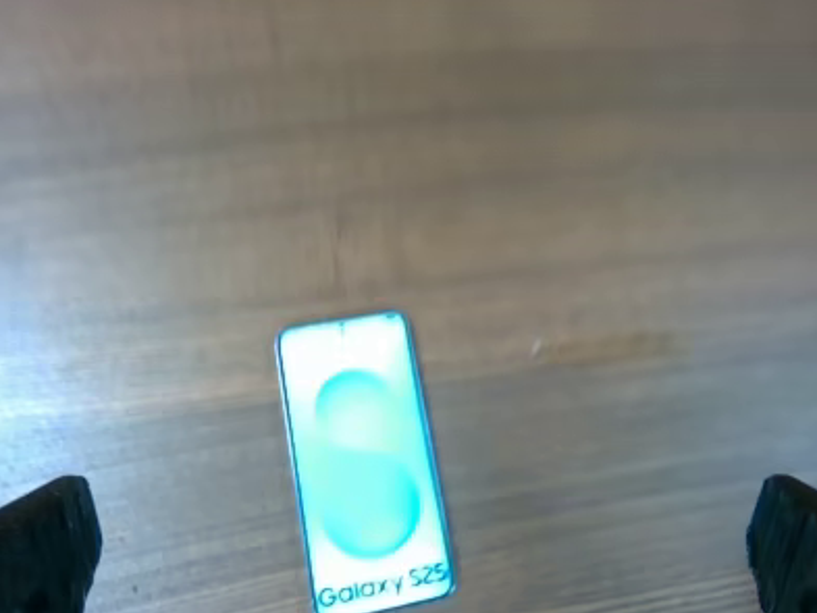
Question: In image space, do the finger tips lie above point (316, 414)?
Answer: no

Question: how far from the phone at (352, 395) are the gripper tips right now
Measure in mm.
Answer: 261 millimetres

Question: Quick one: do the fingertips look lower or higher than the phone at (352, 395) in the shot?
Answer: lower

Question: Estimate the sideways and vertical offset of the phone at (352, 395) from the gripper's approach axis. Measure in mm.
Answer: 40 millimetres to the left, 140 millimetres down

